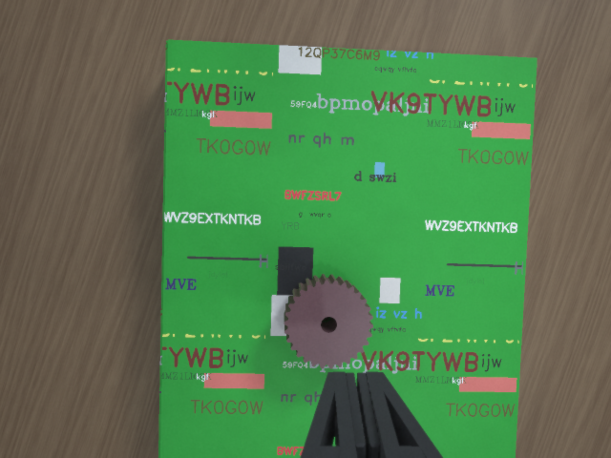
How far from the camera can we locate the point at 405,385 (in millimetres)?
166

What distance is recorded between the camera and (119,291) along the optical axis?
0.591ft

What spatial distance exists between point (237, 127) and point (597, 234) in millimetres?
161

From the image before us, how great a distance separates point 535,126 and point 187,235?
0.500ft

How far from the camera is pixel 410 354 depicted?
166 millimetres

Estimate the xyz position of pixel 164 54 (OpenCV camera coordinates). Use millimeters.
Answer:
(-58, -72, 177)

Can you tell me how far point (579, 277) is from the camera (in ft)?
0.620

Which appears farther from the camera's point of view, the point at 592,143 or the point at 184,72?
the point at 592,143

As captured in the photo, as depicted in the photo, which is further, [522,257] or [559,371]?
[559,371]

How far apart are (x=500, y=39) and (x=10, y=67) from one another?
204 mm

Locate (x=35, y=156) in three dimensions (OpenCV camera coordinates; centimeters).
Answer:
(-11.1, -3.0, 17.6)

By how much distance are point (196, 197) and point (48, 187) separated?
0.224 feet

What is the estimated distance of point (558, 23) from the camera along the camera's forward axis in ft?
0.602

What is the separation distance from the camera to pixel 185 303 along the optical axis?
0.161 metres

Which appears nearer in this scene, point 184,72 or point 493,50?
point 184,72

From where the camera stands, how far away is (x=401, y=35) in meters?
0.181

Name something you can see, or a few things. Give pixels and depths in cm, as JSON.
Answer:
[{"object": "book", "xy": [356, 208], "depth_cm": 16.2}, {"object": "gear", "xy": [332, 333], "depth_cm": 14.9}]

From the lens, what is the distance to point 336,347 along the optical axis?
149 millimetres
